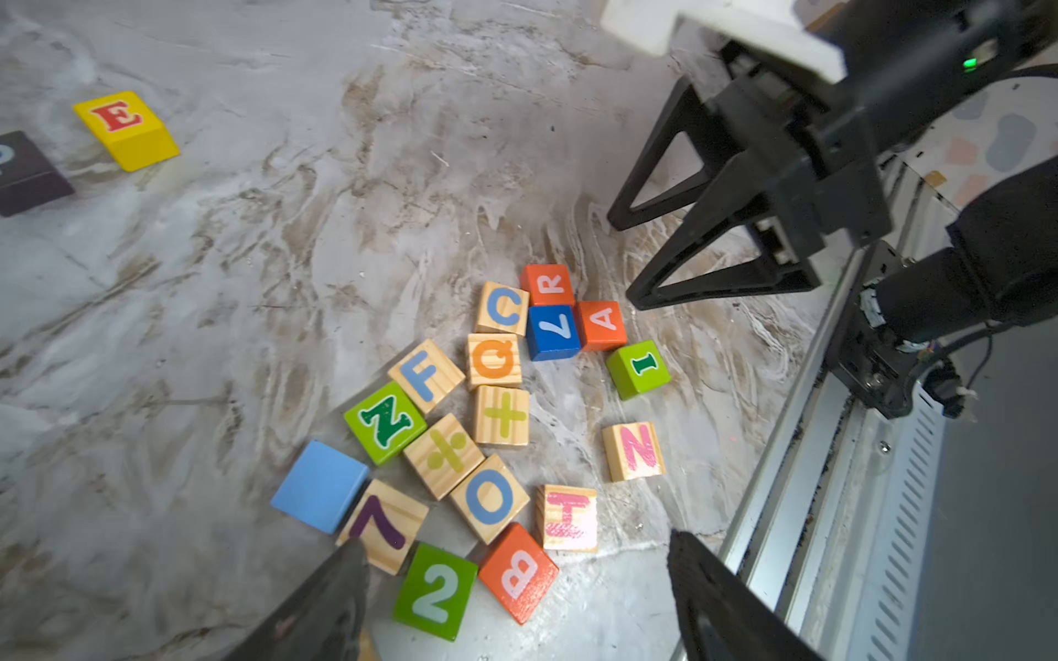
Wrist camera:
Input: What's the camera's distance to the blue block near (314, 497), in cm? Roughly is fine. Number only.
Output: 16
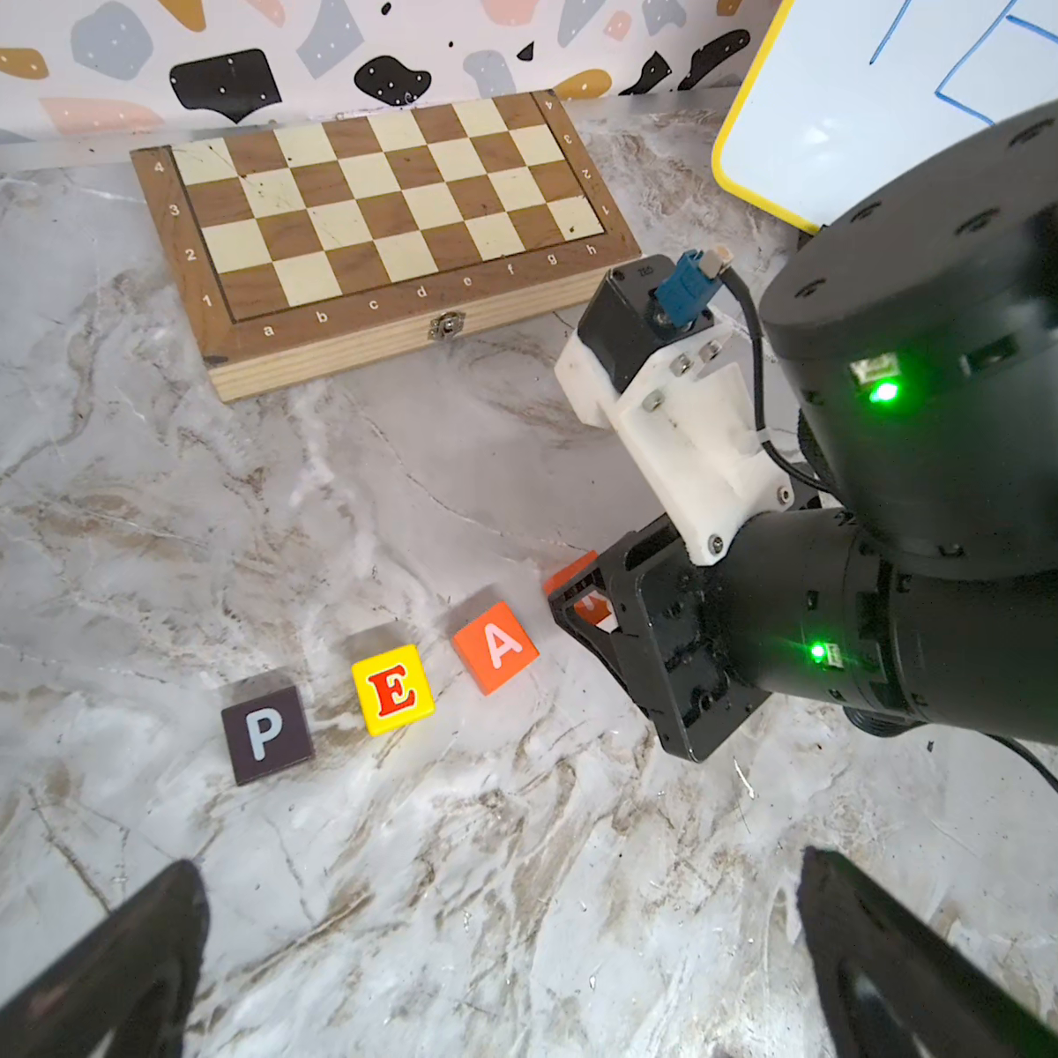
Input: What's the camera's distance to the block near (392, 689), in cm? Roughly is fine. Number only.
Output: 25
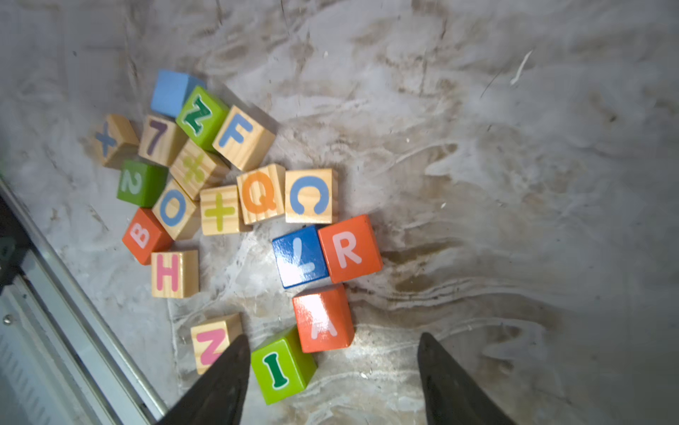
Input: What's the camera's distance to the blue block near (300, 260), in cm? Roughly is fine. Number only.
Output: 14
